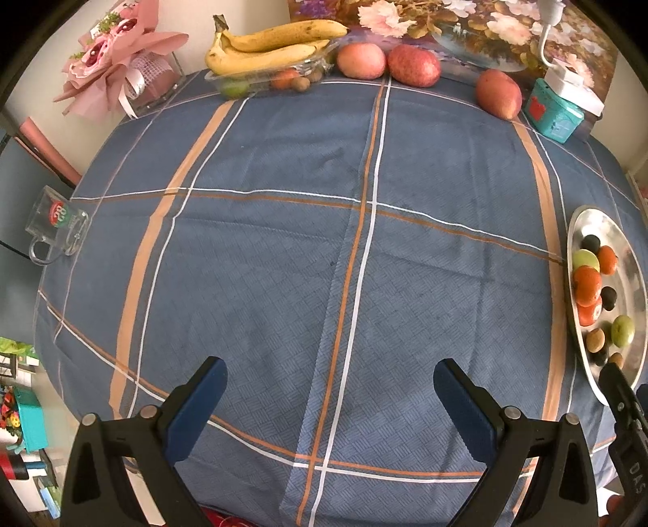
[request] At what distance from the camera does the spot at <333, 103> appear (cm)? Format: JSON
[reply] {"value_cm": 25.3}
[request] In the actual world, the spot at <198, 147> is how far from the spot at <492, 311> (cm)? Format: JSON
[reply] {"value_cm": 37.6}
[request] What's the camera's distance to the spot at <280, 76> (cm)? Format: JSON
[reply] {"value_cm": 24.7}
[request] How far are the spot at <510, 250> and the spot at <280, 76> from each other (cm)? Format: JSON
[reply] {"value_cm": 34.8}
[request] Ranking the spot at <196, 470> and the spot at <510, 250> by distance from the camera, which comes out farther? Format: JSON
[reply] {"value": "spot at <510, 250>"}
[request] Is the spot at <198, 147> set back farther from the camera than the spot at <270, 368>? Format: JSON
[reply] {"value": true}
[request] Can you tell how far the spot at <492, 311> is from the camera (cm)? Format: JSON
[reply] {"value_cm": 17.2}
